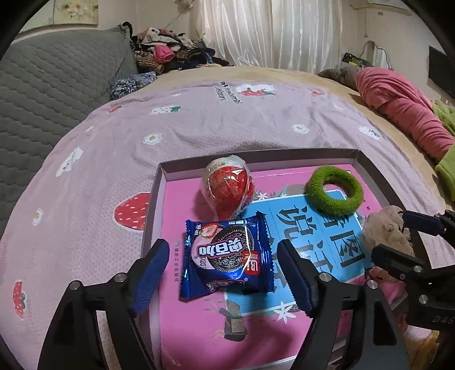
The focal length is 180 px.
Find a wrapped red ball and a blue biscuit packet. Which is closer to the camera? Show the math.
Wrapped red ball: pixel (227, 186), depth: about 15.4 cm
Blue biscuit packet: pixel (227, 259), depth: about 12.8 cm
Compare the depths: 12.8 < 15.4
Closer: blue biscuit packet
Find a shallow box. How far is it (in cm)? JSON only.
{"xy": [366, 168], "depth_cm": 20.8}
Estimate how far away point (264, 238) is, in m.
0.144
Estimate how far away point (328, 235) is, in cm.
16.1
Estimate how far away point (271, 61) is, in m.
1.793
